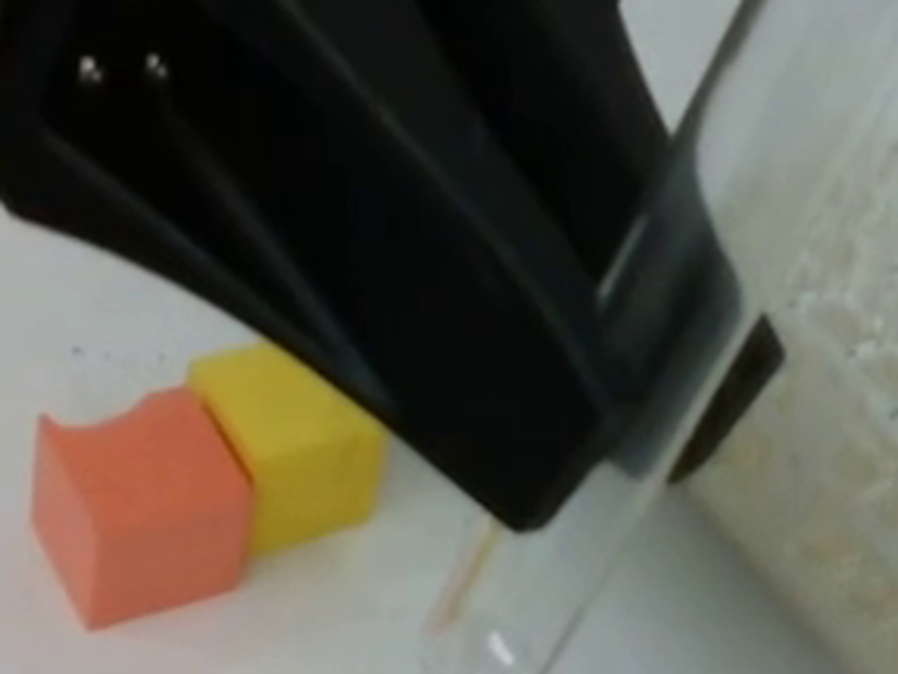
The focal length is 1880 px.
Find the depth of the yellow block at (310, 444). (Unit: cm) 41.7
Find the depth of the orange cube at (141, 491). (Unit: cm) 39.4
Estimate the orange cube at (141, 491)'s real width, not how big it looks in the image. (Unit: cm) 4.6
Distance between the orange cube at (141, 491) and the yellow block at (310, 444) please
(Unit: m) 0.041
